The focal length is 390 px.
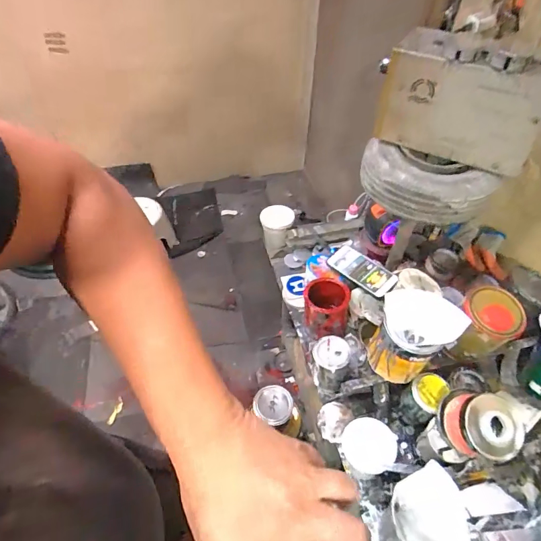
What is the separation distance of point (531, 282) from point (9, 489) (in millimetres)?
983

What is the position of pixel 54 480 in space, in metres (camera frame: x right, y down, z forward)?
(-0.130, 0.127, 0.238)

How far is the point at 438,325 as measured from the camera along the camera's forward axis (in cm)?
70.4

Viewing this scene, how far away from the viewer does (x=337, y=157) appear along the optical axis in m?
2.00

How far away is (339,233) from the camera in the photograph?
111.0cm

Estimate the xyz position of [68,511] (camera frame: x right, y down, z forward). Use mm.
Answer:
(-124, 148, 242)

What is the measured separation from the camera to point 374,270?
0.94 meters

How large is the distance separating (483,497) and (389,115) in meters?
0.70

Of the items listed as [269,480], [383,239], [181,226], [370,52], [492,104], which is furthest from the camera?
[181,226]

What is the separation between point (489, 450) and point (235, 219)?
5.621 feet

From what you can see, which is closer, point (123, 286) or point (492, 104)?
point (123, 286)

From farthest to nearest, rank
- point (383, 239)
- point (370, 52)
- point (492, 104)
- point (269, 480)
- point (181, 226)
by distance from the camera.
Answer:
1. point (181, 226)
2. point (370, 52)
3. point (383, 239)
4. point (492, 104)
5. point (269, 480)

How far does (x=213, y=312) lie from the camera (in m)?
1.74

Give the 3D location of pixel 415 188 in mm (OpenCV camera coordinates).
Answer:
(249, -141, 676)

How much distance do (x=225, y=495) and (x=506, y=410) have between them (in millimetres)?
563

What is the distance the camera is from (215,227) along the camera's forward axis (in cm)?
208.9

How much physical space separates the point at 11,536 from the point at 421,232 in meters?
1.13

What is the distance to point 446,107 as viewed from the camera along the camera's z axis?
2.154ft

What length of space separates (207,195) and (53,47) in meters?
1.01

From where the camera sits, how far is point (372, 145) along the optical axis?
75.2cm

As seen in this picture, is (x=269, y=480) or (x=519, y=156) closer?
(x=269, y=480)

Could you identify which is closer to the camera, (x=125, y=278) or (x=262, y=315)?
(x=125, y=278)

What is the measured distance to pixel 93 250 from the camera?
304mm
